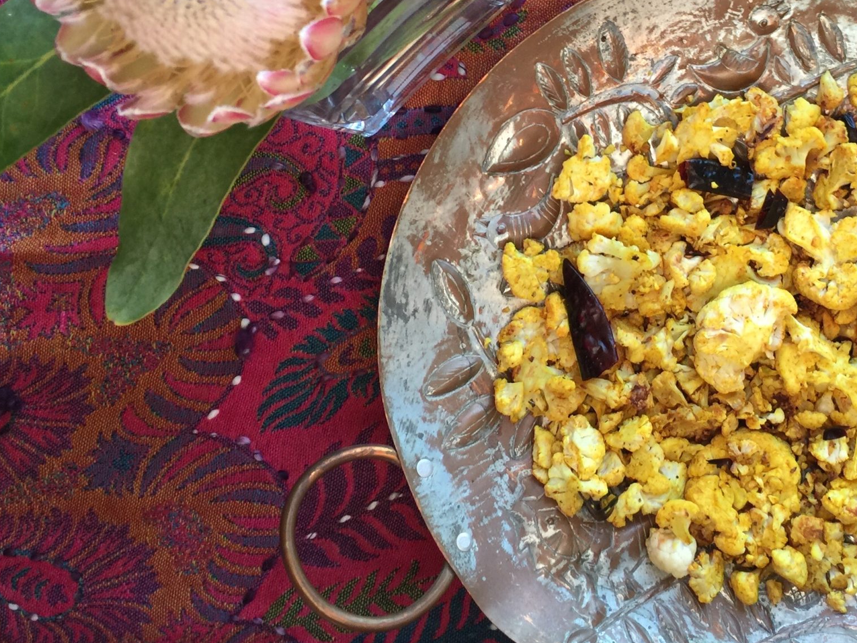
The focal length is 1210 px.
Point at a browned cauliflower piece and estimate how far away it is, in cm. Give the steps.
Location: (738, 331)
Edges: (702, 377), (773, 288)
Size in the image = √((773 − 702)² + (377 − 288)²) = 114 px
True size ≈ 4.2 cm
Distance from the camera = focal length × true size ÷ size in the image = 1210 × 4.2 ÷ 114 = 44.6 cm
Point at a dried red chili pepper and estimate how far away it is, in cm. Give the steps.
Location: (588, 325)
Edges: (568, 260), (604, 373)
Size in the image = √((604 − 568)² + (373 − 260)²) = 119 px
True size ≈ 4.4 cm
Distance from the camera = focal length × true size ÷ size in the image = 1210 × 4.4 ÷ 119 = 44.7 cm
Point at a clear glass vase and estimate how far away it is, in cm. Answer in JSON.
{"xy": [412, 41], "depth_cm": 44.0}
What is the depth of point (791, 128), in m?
0.467
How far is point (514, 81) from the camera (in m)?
0.466
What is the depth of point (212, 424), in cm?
49.1
